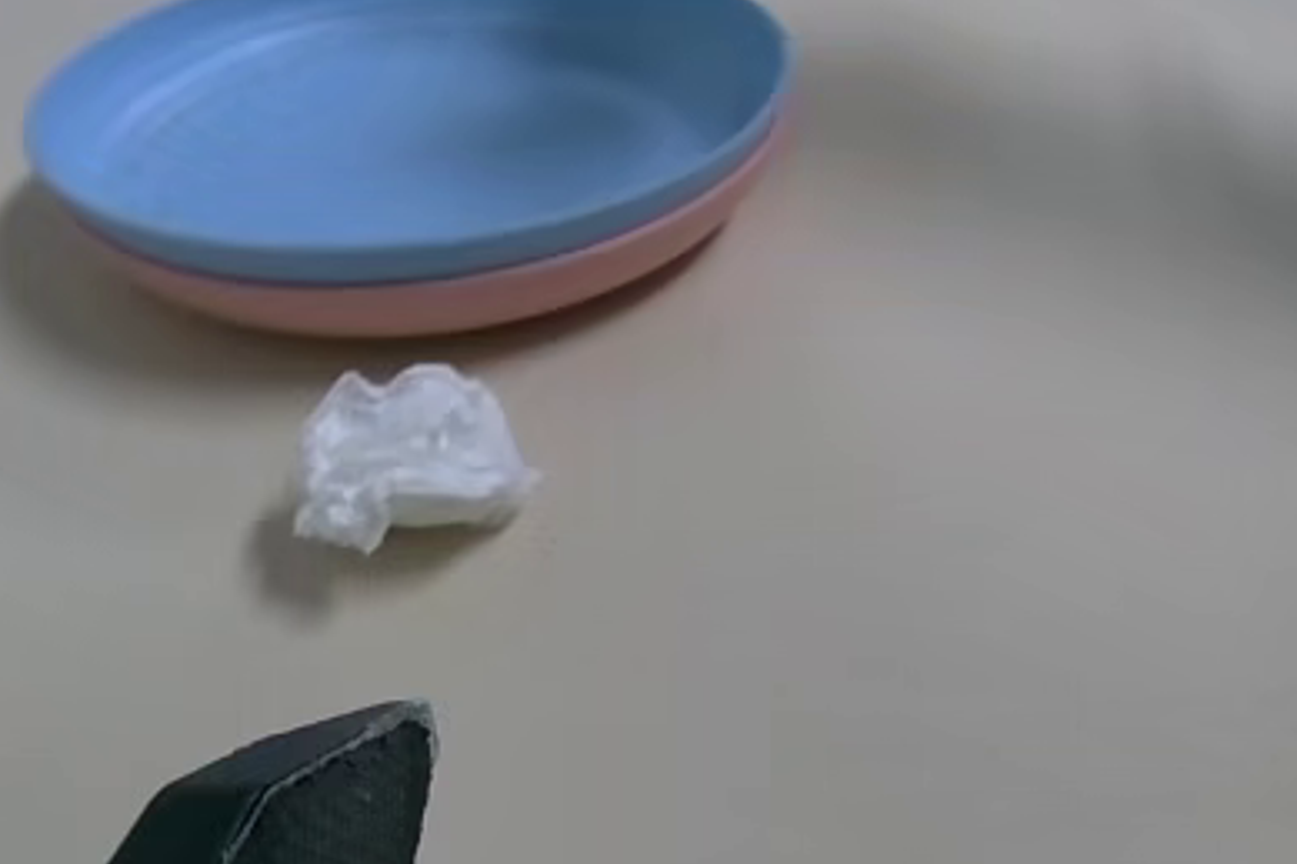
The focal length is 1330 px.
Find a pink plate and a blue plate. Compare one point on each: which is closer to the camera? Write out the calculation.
Pink plate: at (565, 278), depth ≈ 30.3 cm
Blue plate: at (418, 111), depth ≈ 38.9 cm
Depths: 30.3 < 38.9
Closer: pink plate
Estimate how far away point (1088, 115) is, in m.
0.406
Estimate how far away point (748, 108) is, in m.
0.362
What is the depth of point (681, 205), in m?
0.317
